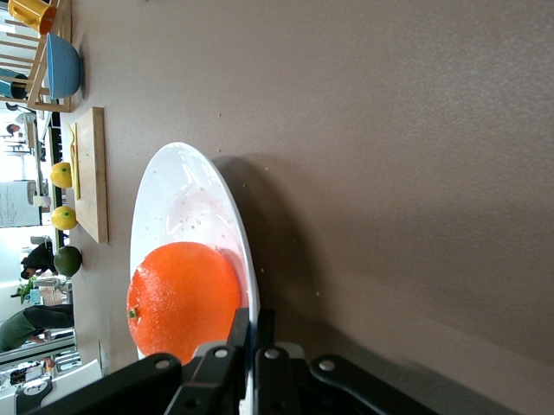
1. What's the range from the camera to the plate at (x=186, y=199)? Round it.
24 cm
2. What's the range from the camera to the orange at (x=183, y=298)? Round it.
17 cm
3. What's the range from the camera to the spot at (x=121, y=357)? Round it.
58 cm
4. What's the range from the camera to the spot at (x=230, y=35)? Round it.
22 cm
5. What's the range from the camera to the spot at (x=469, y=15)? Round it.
10 cm
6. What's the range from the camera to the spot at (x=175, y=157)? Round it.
22 cm
